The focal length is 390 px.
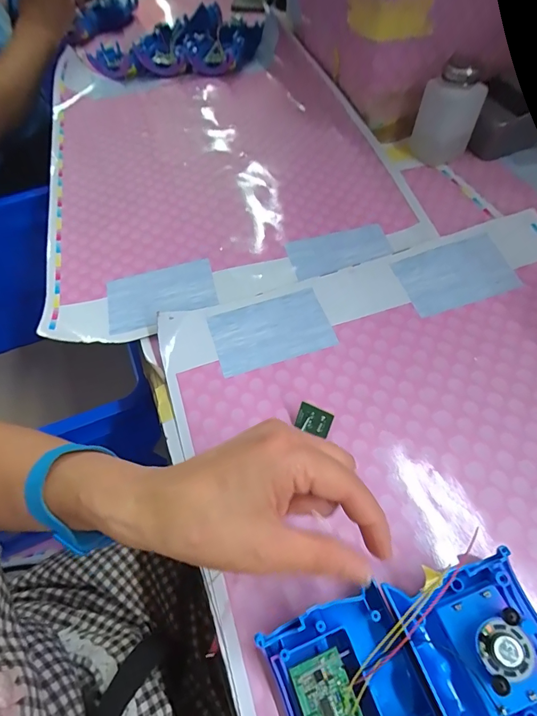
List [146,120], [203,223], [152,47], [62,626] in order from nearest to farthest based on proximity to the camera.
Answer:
[62,626], [203,223], [146,120], [152,47]

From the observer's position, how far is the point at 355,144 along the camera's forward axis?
50.6cm

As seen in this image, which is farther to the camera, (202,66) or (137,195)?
(202,66)

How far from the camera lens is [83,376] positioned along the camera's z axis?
0.970 m

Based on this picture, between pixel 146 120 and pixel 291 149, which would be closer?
pixel 291 149

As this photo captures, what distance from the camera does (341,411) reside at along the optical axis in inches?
12.78

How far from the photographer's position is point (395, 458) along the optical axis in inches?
11.91

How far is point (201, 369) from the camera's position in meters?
0.350

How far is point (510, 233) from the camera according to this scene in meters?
0.403

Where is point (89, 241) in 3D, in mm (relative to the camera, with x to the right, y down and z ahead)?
(-203, -132, 443)

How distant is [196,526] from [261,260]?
0.991ft

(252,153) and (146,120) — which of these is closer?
(252,153)

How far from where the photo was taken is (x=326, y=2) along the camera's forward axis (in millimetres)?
546

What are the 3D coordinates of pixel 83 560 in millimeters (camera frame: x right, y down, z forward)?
(-189, 207, 400)

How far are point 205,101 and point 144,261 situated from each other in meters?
0.356

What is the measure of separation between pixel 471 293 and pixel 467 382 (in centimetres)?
9.9

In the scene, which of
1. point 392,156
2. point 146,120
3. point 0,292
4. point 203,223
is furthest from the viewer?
point 0,292

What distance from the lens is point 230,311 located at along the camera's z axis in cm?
38.0

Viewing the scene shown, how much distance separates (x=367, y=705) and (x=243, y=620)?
8.3cm

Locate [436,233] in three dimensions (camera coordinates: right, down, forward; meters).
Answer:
(0.177, -0.131, 0.411)

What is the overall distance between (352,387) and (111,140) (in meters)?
0.475

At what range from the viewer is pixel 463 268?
389 millimetres

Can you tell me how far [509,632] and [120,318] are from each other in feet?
1.220
